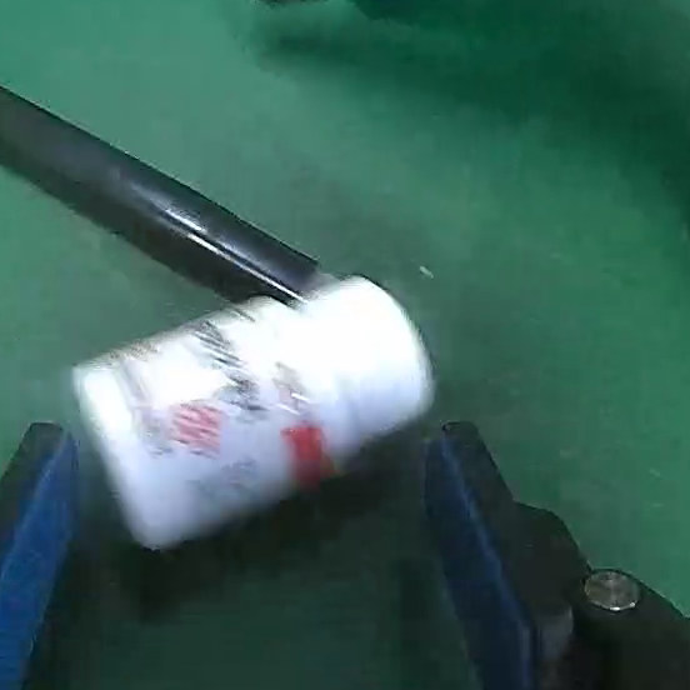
Query: If an outpainting tool extended the scene outward past the white bottle near (x=254, y=408), away from the black tube, which border would grow, left or right?
Result: Right
Query: To slide the white bottle near (x=254, y=408) away from the black tube, which way should I push it, left or right, from the camera's view?
Result: Right
